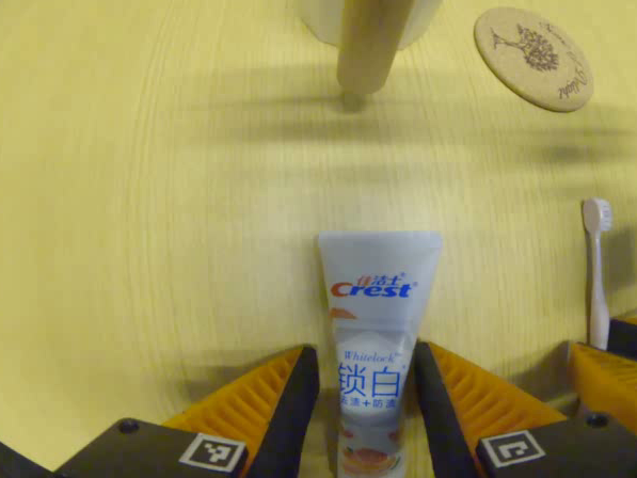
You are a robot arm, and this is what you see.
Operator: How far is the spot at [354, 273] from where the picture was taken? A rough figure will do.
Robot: Estimated at 13 centimetres.
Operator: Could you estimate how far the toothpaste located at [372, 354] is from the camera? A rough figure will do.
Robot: 13 centimetres.
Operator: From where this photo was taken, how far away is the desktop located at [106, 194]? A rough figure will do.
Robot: Close to 16 centimetres.
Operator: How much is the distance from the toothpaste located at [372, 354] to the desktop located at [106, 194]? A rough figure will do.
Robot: Just about 16 centimetres.
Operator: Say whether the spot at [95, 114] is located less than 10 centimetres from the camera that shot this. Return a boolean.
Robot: False
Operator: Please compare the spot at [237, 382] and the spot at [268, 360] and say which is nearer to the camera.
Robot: That would be the spot at [237, 382].
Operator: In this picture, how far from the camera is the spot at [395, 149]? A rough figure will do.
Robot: Looks like 16 centimetres.
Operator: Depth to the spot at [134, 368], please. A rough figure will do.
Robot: 15 centimetres or so.
